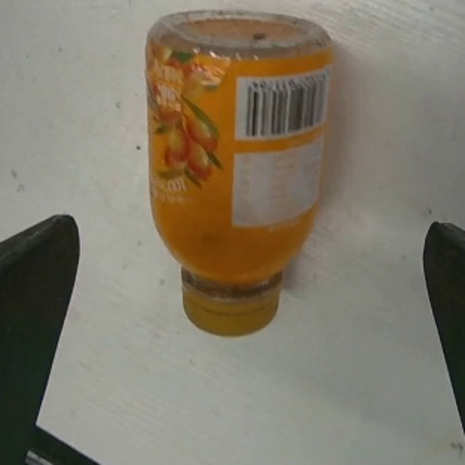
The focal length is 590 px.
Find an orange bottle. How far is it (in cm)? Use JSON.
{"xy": [238, 80], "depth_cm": 17.1}
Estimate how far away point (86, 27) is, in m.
0.258
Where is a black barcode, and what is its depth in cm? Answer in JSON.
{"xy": [274, 106], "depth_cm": 17.6}
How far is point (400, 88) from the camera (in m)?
0.233
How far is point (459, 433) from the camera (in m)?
0.249
